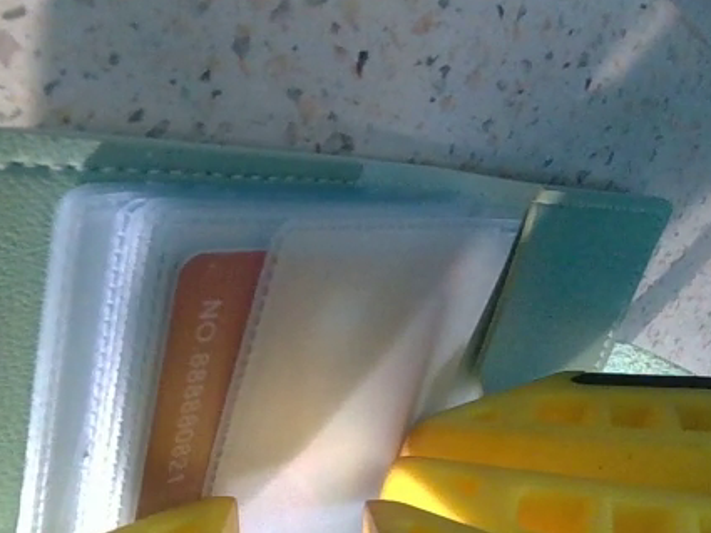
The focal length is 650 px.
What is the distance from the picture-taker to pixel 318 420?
0.100 m

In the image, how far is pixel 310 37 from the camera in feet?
0.287

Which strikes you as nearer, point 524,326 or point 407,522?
point 407,522

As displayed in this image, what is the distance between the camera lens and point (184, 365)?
0.077m

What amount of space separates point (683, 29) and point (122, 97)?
0.127m

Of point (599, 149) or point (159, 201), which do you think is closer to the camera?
point (159, 201)

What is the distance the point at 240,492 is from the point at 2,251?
0.050m

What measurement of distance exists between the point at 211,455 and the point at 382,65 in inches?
2.40

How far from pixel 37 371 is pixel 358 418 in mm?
55

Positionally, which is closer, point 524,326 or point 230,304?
point 230,304

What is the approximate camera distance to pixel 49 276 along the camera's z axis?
66 millimetres

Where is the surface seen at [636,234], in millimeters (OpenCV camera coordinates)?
(67, -7, 163)

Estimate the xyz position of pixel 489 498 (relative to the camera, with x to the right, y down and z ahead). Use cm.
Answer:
(2.0, 3.6, 10.1)

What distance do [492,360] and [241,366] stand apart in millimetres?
69

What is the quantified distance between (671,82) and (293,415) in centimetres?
11.9

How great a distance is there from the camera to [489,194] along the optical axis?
0.119 m

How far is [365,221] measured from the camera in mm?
91

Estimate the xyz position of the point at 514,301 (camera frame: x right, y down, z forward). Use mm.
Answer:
(32, 7, 135)

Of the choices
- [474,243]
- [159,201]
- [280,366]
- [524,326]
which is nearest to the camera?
[159,201]

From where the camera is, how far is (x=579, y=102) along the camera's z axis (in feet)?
0.443

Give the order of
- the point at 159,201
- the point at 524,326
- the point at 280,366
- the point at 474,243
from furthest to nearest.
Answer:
the point at 524,326 > the point at 474,243 > the point at 280,366 > the point at 159,201

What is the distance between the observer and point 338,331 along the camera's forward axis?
0.095 m

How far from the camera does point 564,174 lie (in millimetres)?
142
